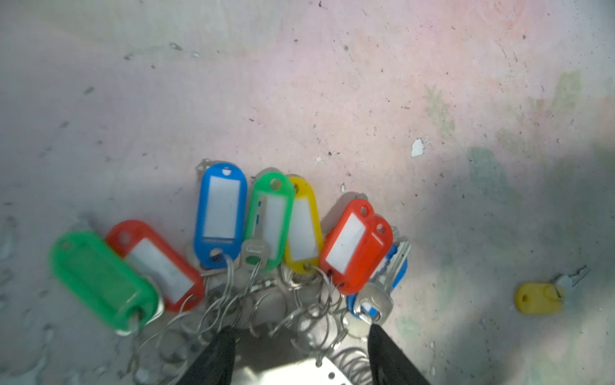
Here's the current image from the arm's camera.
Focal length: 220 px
Prompt: If someone behind the camera can't find the yellow tag at column 537, row 298, should I say check to the right or left of the green oblong plastic tag at column 118, row 294?
A: right B: left
Response: A: right

Prompt: If the green oblong plastic tag at column 118, row 294 were moved slightly leftward in the frame, would it get farther from the yellow tag at column 537, row 298 in the image?
A: no B: yes
Response: B: yes

Prompt: If the gripper always grabs whichever remaining object is closest to the camera, would it grab the green oblong plastic tag at column 118, row 294 later than the yellow tag at column 537, row 298?
A: no B: yes
Response: A: no

